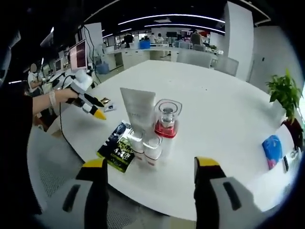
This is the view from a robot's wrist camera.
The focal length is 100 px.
<question>the depth at the tall white tube at x=138, y=113? Round it.</question>
<answer>16 cm</answer>
<question>What's the camera depth reading for the round white table at x=214, y=105? Round it.</question>
<answer>39 cm</answer>
<question>Estimate how far from the lens the spot at pixel x=197, y=113 is. Round it.</question>
<answer>36 cm</answer>
<question>Estimate the distance from the camera to the spot at pixel x=161, y=133. Round it.</question>
<answer>16 cm</answer>
